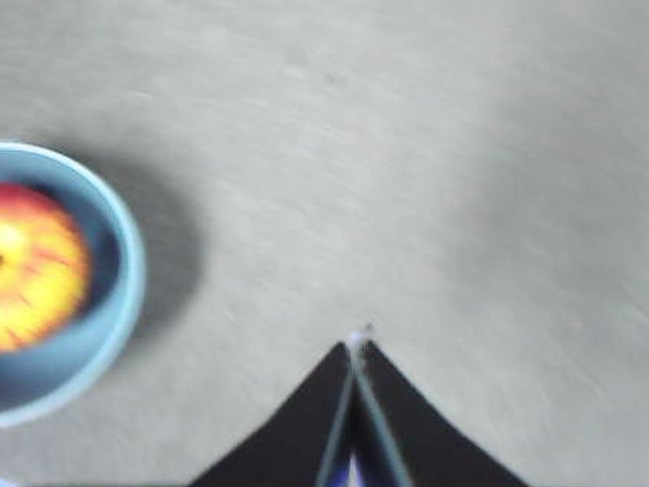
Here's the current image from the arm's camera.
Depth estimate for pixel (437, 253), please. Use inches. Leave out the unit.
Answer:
14.5
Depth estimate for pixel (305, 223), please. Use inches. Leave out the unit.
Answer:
14.4
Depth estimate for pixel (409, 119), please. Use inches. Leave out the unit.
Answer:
15.0
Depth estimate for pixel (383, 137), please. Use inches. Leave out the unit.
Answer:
14.8
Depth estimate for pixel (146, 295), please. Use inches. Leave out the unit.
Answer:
13.9
